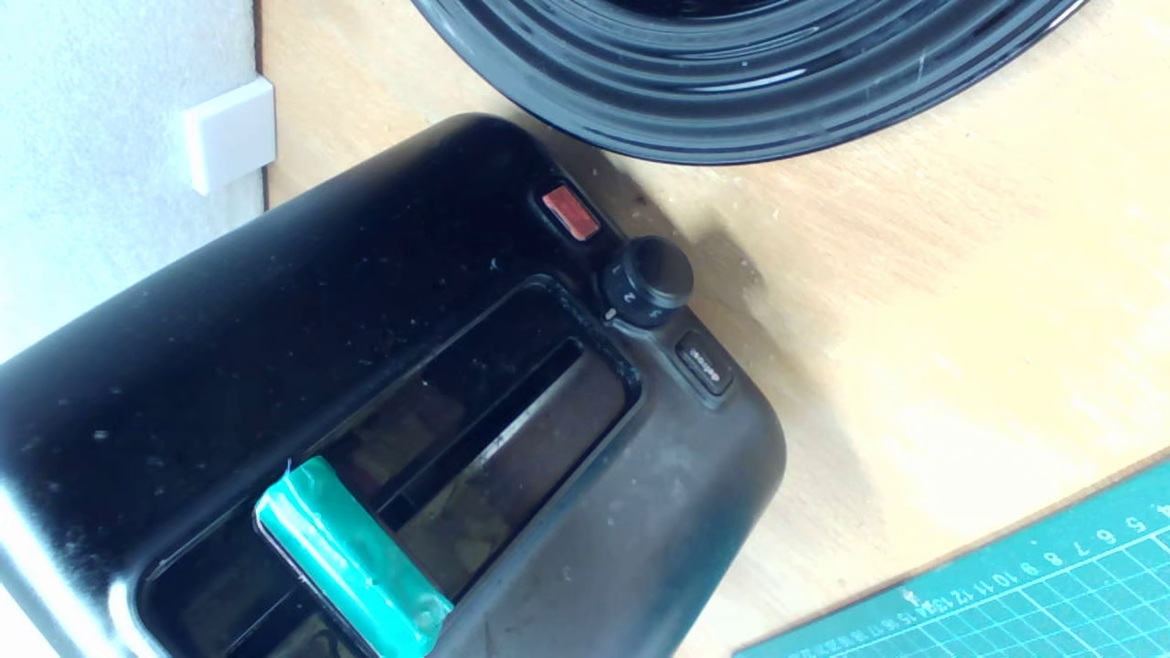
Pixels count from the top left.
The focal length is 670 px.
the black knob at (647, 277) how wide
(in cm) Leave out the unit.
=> 3.1
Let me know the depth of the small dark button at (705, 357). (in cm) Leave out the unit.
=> 28.9
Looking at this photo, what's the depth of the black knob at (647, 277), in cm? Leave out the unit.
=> 26.7
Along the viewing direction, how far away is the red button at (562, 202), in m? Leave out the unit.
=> 0.287
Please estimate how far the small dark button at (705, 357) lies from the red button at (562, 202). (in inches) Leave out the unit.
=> 3.5
